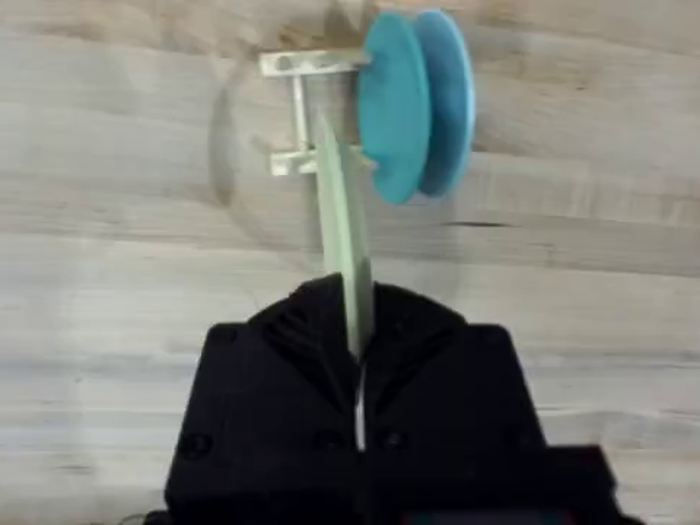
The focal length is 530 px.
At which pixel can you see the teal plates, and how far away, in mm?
[413,101], 293 mm

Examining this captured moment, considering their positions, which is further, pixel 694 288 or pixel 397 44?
pixel 694 288

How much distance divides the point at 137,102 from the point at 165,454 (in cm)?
28.8

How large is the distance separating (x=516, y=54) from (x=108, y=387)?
411 millimetres

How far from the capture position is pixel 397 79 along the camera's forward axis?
1.026 ft

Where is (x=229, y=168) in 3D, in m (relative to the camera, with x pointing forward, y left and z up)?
(0.392, 0.089, 0.069)

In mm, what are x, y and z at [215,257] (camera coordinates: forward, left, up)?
(411, 104, 4)

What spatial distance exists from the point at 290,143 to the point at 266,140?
0.060ft

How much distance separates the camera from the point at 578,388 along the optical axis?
19.73 inches

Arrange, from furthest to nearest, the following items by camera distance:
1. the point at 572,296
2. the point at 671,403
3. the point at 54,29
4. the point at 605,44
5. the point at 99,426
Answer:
the point at 671,403 → the point at 572,296 → the point at 99,426 → the point at 605,44 → the point at 54,29

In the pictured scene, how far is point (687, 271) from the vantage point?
1.575ft

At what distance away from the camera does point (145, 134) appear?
0.377m

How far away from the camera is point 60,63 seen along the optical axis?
0.356 metres

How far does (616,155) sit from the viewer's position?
0.435m

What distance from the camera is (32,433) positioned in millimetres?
432

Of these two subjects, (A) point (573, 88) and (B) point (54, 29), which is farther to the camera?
(A) point (573, 88)

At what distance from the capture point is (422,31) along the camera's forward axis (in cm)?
30.6

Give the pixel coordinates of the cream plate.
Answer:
[343, 239]

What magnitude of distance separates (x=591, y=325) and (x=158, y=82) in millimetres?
411
